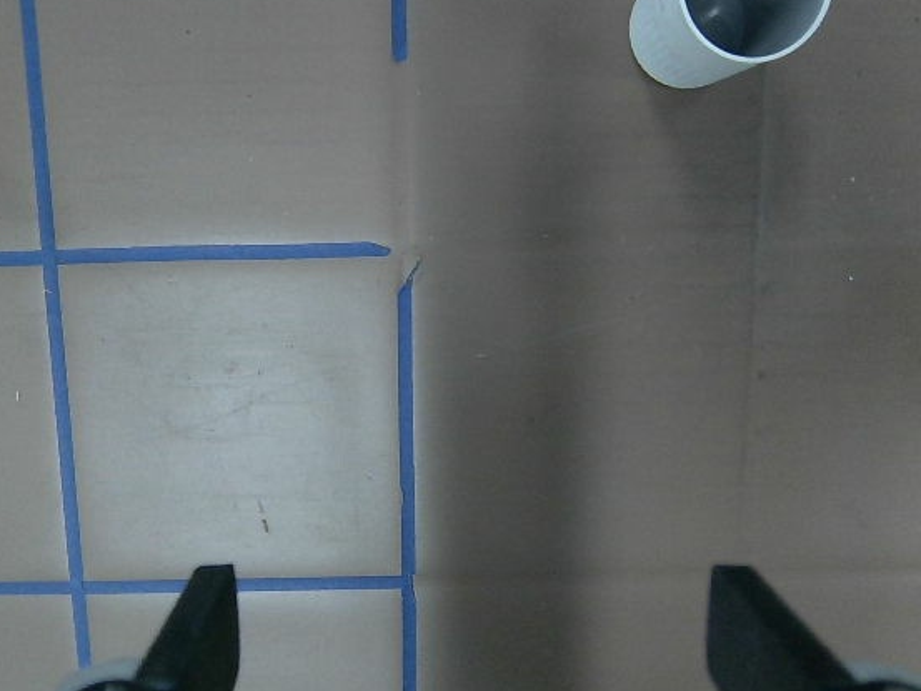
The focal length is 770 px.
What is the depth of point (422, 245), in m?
0.520
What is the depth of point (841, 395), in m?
0.533
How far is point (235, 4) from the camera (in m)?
0.498
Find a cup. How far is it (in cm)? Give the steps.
Location: (733, 2)
Edges: (632, 11), (825, 11)
Span in the image = 825 - 632 = 193 px
True span: about 11.0 cm
Depth = focal length * true span / span in the image = 770 * 11.0 / 193 = 43.9 cm
